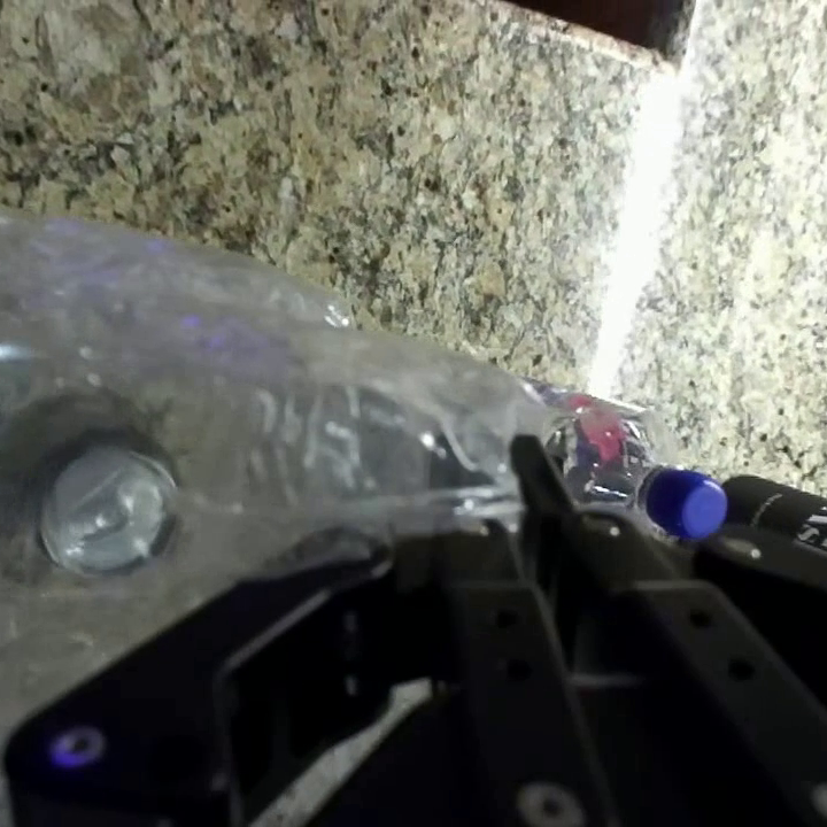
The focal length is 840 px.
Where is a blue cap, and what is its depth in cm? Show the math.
Location: (686, 503)
Edge pixels: (646, 492), (724, 514)
Size in pixels = sqrt((724 - 646)**2 + (514 - 492)**2) = 81 px
Actual size ~ 3.4 cm
Distance = focal length * actual size / size in pixels = 840 * 3.4 / 81 = 35.3 cm
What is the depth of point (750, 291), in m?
0.588
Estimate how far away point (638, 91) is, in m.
0.528
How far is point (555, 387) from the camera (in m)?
0.512
